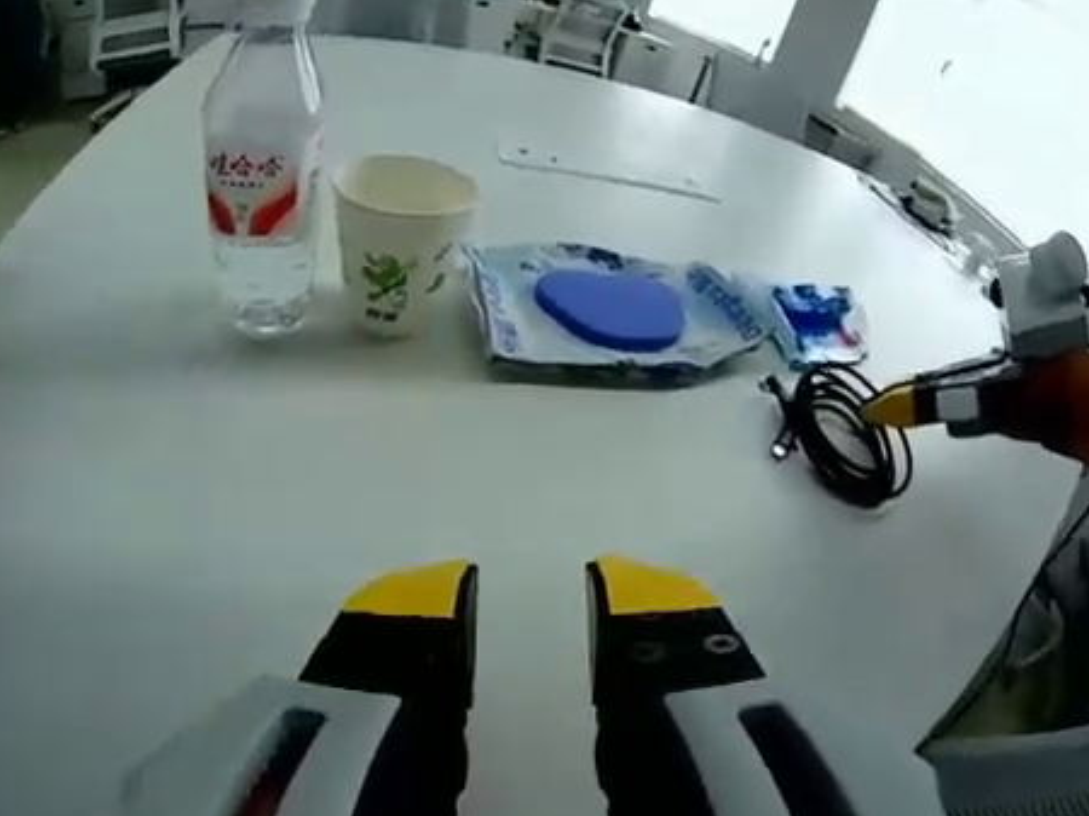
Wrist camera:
### Identify the one closer to the camera: the paper cup or the bottle.
bottle

### Measure longest side of the paper cup. In m, please. Roughly is fine.
0.10

### Estimate the camera's range to the blue lid at (627,313). In m, please. Roughly is fine.
0.32

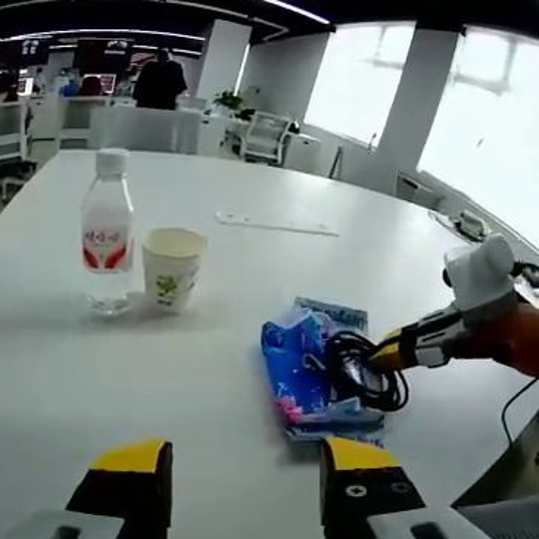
### Estimate the camera's range to the paper cup. In m, please. Roughly is fine.
0.32

